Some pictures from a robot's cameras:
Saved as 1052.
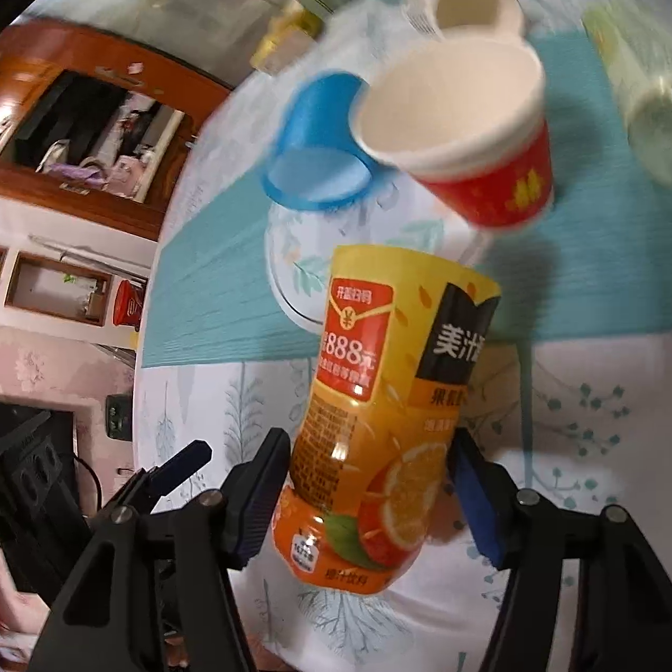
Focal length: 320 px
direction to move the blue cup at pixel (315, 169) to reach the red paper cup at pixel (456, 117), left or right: right
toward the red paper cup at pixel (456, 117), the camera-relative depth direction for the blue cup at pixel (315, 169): closer
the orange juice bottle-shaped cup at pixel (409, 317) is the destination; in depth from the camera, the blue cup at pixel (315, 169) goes closer
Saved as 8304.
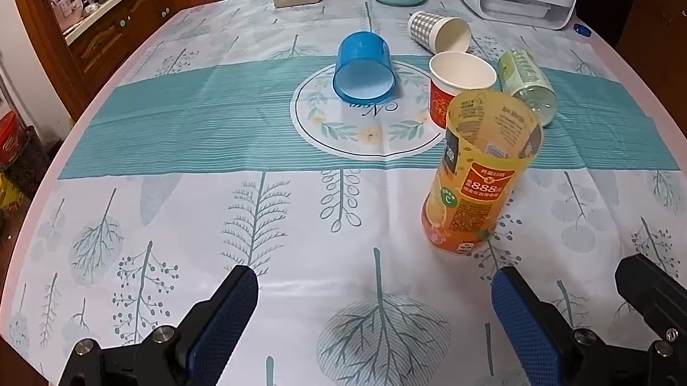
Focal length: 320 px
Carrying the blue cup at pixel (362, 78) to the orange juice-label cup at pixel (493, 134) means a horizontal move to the right in the frame.
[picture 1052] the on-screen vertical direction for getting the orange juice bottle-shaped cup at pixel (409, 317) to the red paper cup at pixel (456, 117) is up
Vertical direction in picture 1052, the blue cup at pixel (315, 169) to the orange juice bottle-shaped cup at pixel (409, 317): down.
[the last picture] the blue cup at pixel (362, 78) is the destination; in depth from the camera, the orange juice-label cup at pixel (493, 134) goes farther
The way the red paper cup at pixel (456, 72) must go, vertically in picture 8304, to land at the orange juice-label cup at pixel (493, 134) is down.
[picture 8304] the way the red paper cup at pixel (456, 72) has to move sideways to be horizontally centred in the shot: left.
